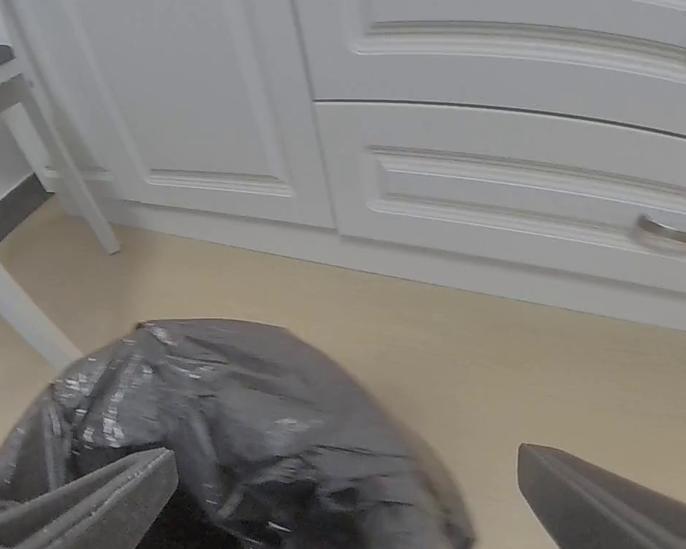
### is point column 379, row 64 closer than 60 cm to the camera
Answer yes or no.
Yes

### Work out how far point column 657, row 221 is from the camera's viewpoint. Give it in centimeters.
Point column 657, row 221 is at a depth of 31.1 cm.

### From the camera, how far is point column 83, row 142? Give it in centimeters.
The range from the camera to point column 83, row 142 is 57.7 cm.

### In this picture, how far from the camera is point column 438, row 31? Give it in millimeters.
Point column 438, row 31 has a depth from the camera of 279 mm.

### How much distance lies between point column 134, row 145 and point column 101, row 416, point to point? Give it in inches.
A string stretched from point column 134, row 145 to point column 101, row 416 would measure 19.7 in.

